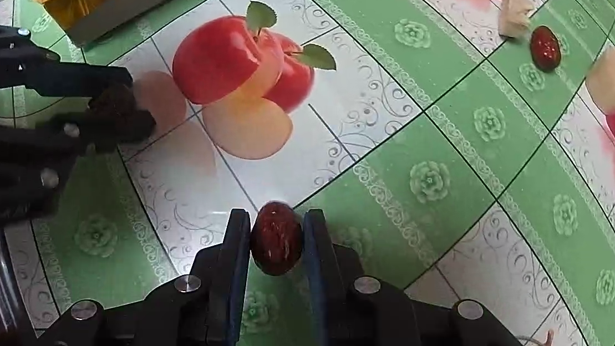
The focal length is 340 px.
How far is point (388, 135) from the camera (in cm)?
15.5
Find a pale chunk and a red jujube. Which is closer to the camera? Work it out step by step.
Pale chunk: pixel (515, 14), depth ≈ 15.1 cm
Red jujube: pixel (276, 237), depth ≈ 11.6 cm
Comparison: 11.6 < 15.1
Answer: red jujube
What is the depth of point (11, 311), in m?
0.129
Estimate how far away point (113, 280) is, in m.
0.137
